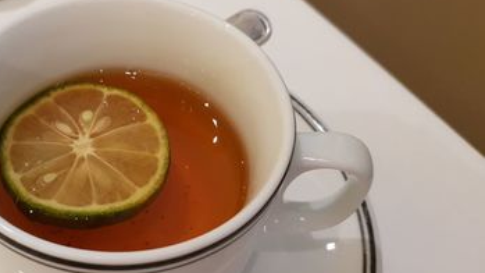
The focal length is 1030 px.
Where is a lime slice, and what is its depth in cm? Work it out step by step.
Location: (84, 155)
Edges: (0, 159), (168, 151)
Size in the image = √((168 − 0)² + (159 − 151)²) = 168 px
Actual size ≈ 4.8 cm
Depth = focal length × actual size ÷ size in the image = 1030 × 4.8 ÷ 168 = 29.4 cm
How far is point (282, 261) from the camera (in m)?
0.28
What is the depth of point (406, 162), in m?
0.32
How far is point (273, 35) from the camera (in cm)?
36.6
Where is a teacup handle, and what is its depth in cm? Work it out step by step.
Location: (318, 159)
Edges: (295, 227), (353, 137)
Size in the image = √((353 − 295)² + (227 − 137)²) = 107 px
Actual size ≈ 2.6 cm
Depth = focal length × actual size ÷ size in the image = 1030 × 2.6 ÷ 107 = 25.0 cm
